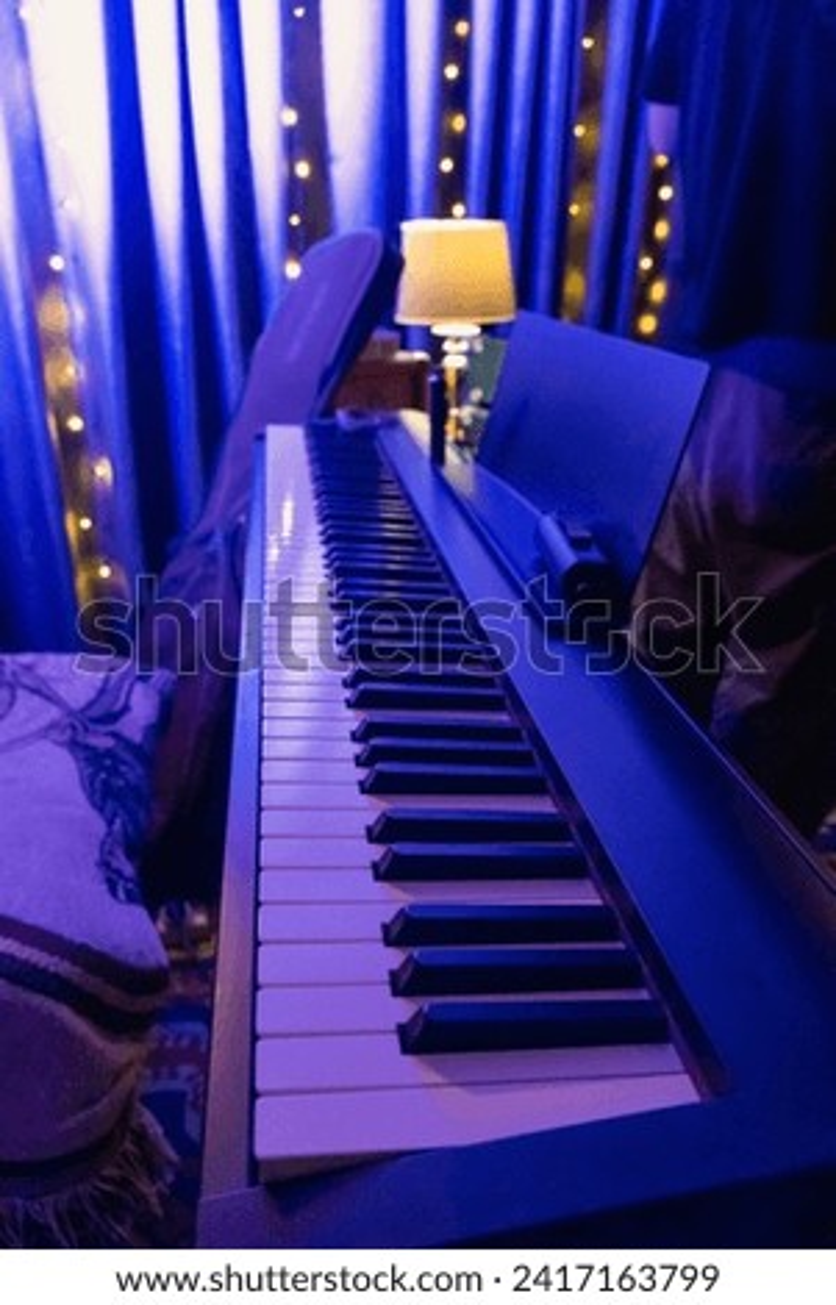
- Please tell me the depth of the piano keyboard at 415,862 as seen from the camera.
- 714 mm
